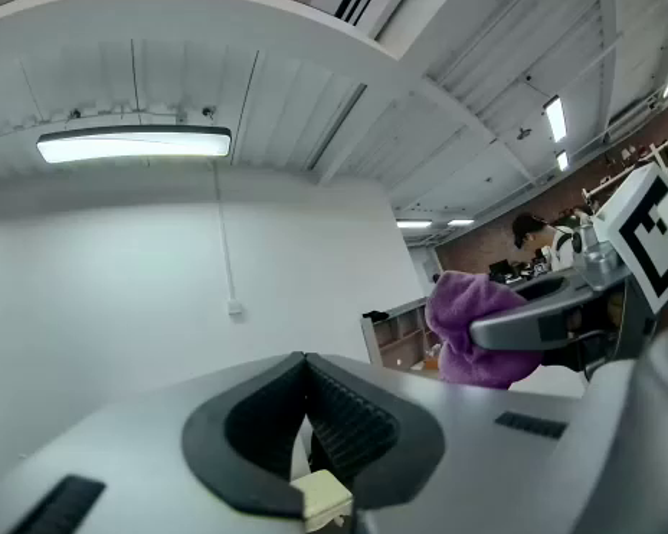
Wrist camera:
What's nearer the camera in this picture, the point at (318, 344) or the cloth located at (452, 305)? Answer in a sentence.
That's the cloth located at (452, 305).
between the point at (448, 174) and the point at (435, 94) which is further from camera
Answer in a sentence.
The point at (448, 174) sits farther back.
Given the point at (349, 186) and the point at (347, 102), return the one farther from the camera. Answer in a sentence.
The point at (349, 186) is further.
